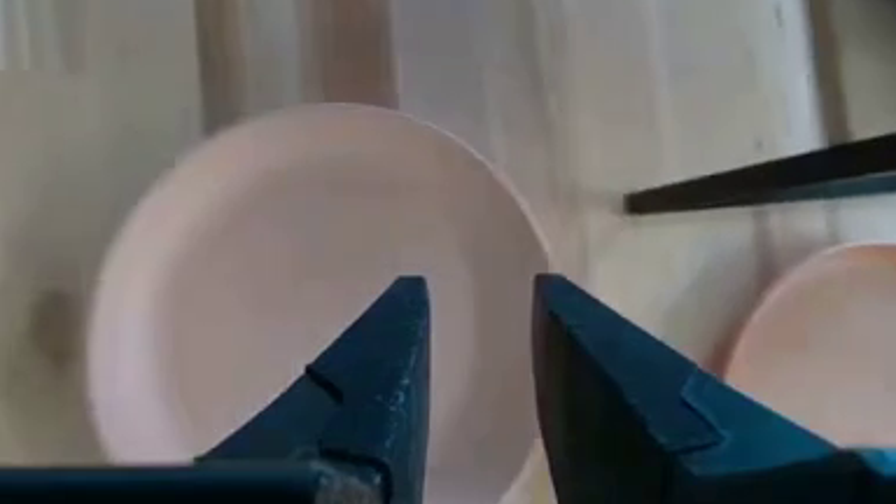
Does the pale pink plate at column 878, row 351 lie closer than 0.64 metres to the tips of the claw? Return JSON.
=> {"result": true}
